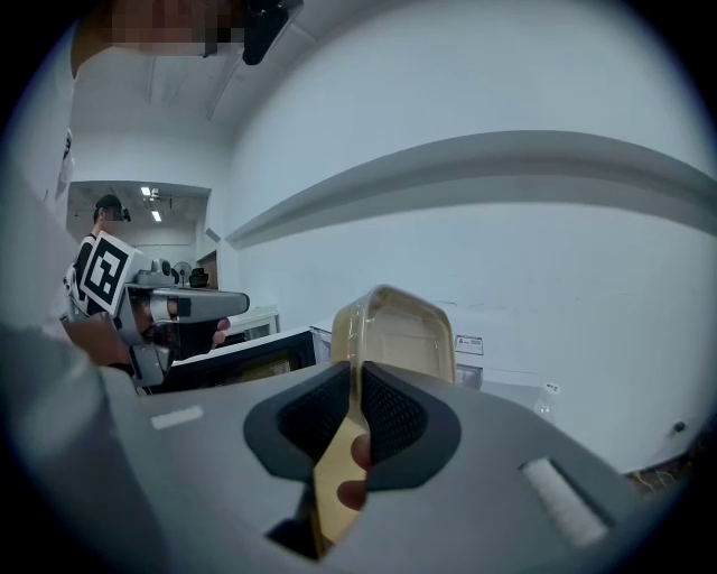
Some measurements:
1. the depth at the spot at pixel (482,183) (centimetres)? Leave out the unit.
44.1
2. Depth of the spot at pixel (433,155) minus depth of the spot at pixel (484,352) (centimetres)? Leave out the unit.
23.2
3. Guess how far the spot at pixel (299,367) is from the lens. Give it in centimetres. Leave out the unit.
35.9
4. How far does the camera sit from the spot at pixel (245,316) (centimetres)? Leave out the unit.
106.3
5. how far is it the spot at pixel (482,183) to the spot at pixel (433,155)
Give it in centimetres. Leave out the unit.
19.0
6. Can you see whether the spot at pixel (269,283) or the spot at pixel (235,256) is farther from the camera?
spot at pixel (235,256)
